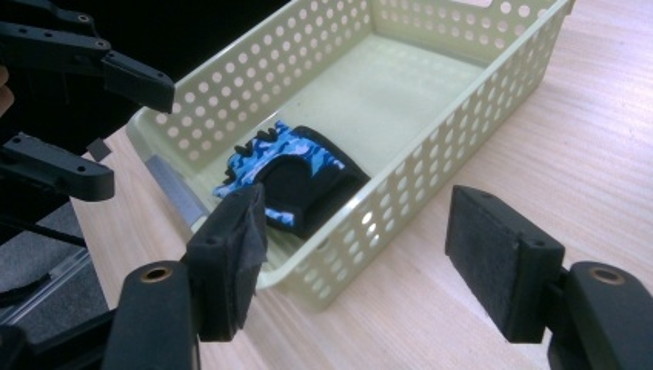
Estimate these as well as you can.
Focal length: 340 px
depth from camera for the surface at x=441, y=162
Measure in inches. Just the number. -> 8.6
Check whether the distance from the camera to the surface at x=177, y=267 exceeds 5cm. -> yes
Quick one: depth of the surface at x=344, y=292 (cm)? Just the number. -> 22.5
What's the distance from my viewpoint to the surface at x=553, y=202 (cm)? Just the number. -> 21.9
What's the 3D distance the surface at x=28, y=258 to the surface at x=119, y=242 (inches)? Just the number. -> 58.5
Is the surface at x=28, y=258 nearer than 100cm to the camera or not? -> no
